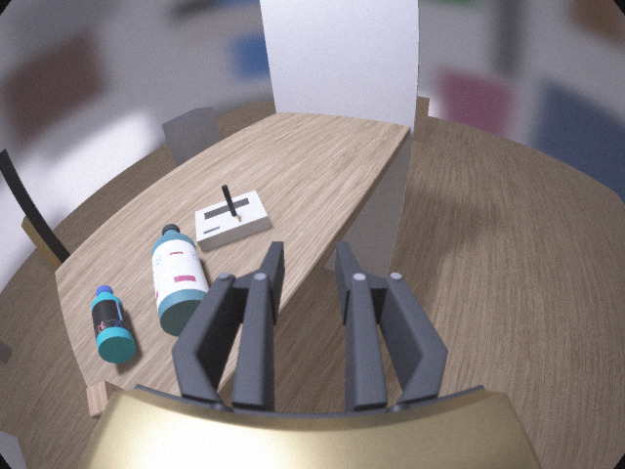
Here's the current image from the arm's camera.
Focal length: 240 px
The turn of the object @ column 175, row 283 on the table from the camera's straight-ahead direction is 28°.
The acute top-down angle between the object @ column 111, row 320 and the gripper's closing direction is 45°.
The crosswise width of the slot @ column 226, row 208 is 2.0 centimeters.
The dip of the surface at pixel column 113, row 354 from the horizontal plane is 90°.
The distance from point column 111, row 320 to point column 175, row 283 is 11.1 centimeters.
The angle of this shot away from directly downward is 46°.
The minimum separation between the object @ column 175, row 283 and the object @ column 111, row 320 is 5.6 centimeters.
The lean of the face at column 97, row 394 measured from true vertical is 90°.
